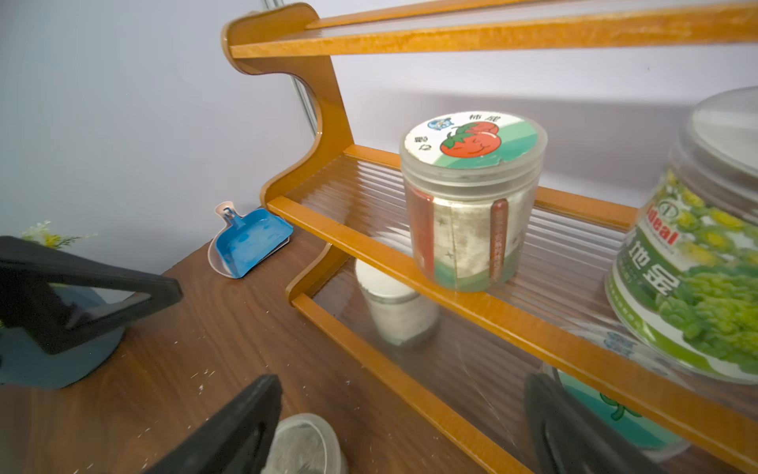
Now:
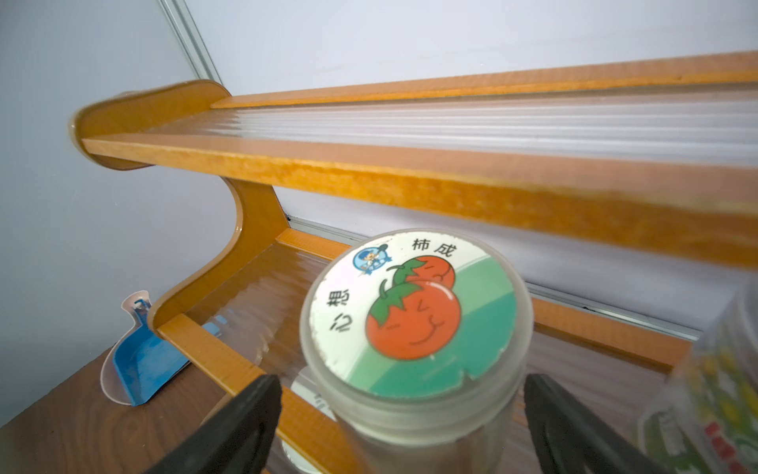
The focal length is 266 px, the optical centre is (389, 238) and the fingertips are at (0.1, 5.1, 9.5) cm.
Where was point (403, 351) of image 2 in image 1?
[464, 155]
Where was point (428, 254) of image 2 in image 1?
[480, 121]
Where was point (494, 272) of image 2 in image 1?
[525, 126]
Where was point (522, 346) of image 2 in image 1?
[539, 151]
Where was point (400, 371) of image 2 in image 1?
[463, 161]
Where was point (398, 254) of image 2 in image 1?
[458, 122]
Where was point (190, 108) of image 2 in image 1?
[293, 27]
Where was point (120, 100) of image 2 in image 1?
[253, 17]
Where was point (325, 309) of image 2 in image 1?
[414, 143]
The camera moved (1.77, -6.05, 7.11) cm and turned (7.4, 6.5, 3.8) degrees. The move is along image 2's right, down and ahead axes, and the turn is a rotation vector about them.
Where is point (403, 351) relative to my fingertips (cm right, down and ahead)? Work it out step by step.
In image 1: (464, 155)
Lens distortion: small, but non-square pixels can throw off triangulation
Estimated depth ≈ 8.8 cm
Right of the camera ≈ 0.4 cm
Down from the camera ≈ 3.5 cm
Offset = (right, down, depth) − fingertips = (0.4, 3.5, 8.8) − (0.1, 5.1, 9.5) = (0.3, -1.6, -0.7) cm
Between the fingers? maybe
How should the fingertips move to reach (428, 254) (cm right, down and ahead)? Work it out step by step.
In image 1: (480, 121)
Lens distortion: small, but non-square pixels can throw off triangulation
Estimated depth ≈ 12.0 cm
Right of the camera = (x − centre x) × depth / focal length = (428 − 389) × 12.0 / 266 = 1.8 cm
Down from the camera = (y − centre y) × depth / focal length = (254 − 238) × 12.0 / 266 = 0.7 cm
Offset = (right, down, depth) − fingertips = (1.8, 0.7, 12.0) − (0.1, 5.1, 9.5) = (1.7, -4.4, 2.5) cm
Between the fingers? no
